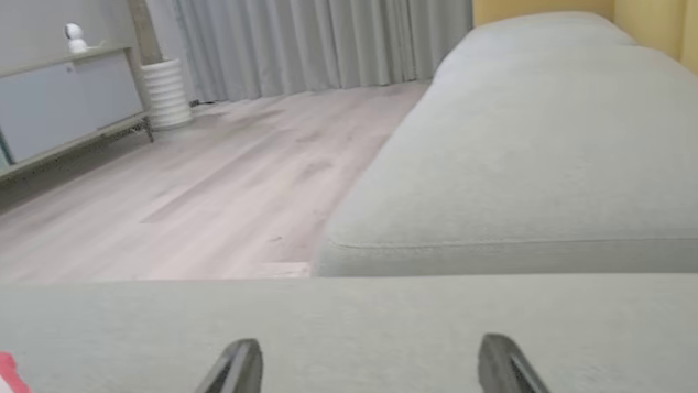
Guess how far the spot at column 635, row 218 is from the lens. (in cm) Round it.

Looks like 50 cm.

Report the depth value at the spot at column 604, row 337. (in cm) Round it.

28 cm.

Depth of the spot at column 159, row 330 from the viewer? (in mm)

It's about 358 mm away.

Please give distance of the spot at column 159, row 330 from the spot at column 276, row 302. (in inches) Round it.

Around 3 in.

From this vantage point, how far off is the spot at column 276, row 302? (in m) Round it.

The spot at column 276, row 302 sits about 0.37 m away.

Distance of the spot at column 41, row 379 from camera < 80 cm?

yes

